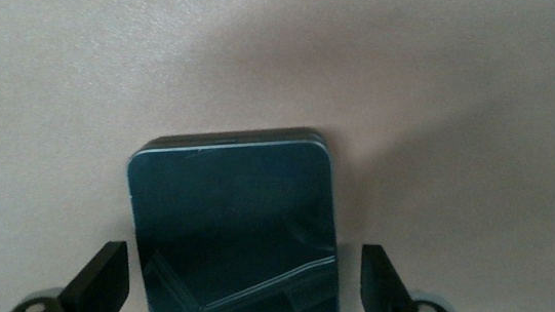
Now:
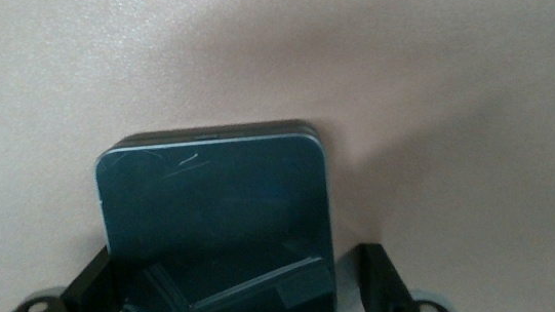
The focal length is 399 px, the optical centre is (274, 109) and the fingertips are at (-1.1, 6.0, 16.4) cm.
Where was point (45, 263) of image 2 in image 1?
[86, 253]
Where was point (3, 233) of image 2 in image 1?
[52, 226]
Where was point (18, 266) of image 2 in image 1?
[64, 257]
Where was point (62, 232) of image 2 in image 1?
[103, 226]
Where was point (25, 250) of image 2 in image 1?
[71, 243]
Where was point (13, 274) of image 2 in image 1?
[59, 264]
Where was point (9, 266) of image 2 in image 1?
[56, 257]
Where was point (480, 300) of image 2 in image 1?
[476, 293]
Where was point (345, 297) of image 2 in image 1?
[346, 289]
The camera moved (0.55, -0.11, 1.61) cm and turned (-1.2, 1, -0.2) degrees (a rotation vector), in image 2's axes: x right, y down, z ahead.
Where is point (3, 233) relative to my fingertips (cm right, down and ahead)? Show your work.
Match in image 1: (52, 226)
Lens distortion: small
Corrected for the turn = (52, 226) rotated by (1.2, -1, 0.2) degrees = (44, 217)
Disparity in x = 44 - 3 = 41 px
Pixels from centre = 44 - 274 = -230 px
Depth = (focal length * move right - pixels from centre * move ahead) / disparity = (399 * 0.55 - (-230) * 1.61) / 41 = (219.45 - (-370.3)) / 41 = 589.75 / 41 = 14.4 cm
Right of the camera = (x - centre x) * depth / focal length = (3 - 274) * 14.4 / 399 = -9.8 cm
Down from the camera = (y - centre y) * depth / focal length = (233 - 109) * 14.4 / 399 = 4.5 cm
From the fingertips = (right, down, depth) - fingertips = (-9.8, 4.5, 14.4) - (-1.1, 6.0, 16.4) = (-8.7, -1.5, -2.0) cm
Would closing now pinch that exact spot? no
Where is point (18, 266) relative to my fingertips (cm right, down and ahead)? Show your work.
Match in image 1: (64, 257)
Lens distortion: small
Corrected for the turn = (64, 257) rotated by (1.2, -1, 0.2) degrees = (56, 248)
Disparity in x = 56 - 18 = 38 px
Pixels from centre = 56 - 274 = -218 px
Depth = (focal length * move right - pixels from centre * move ahead) / disparity = (399 * 0.55 - (-218) * 1.61) / 38 = (219.45 - (-350.98)) / 38 = 570.43 / 38 = 15.0 cm
Right of the camera: about -9.8 cm
Down from the camera: about 6.0 cm
From the fingertips = (right, down, depth) - fingertips = (-9.8, 6.0, 15.0) - (-1.1, 6.0, 16.4) = (-8.7, 0.0, -1.4) cm
Would closing now pinch that exact spot? no
